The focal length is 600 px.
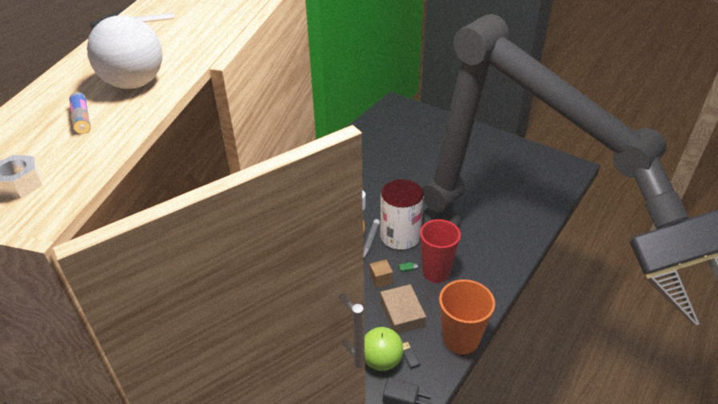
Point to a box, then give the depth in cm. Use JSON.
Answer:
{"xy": [402, 309], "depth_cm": 94.9}

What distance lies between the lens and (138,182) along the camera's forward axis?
796 mm

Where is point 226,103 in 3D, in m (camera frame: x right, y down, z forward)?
(-0.140, -0.104, 0.635)

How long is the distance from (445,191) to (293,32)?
0.388 m

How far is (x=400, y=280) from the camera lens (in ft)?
3.379

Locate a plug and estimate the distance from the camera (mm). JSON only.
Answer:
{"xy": [401, 393], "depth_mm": 842}

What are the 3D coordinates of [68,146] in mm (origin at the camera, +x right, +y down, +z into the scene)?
(-248, -48, 514)

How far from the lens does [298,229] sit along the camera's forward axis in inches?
21.46

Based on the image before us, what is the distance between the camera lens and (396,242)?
1068 mm

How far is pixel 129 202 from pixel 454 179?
0.515m

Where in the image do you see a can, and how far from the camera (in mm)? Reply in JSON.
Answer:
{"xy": [401, 213], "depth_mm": 1020}

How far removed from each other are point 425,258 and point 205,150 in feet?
1.281

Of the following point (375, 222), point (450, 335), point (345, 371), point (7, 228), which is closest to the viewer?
point (7, 228)

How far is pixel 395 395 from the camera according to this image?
840 millimetres

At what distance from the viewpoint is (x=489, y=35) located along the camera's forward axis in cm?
81.1

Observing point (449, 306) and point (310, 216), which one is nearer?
point (310, 216)

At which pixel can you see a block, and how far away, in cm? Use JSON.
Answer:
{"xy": [381, 273], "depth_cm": 100.2}

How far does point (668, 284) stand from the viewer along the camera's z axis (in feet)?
2.656

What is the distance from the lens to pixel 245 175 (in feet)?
1.575

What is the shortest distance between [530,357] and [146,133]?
148.1 cm

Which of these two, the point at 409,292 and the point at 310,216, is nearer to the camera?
the point at 310,216
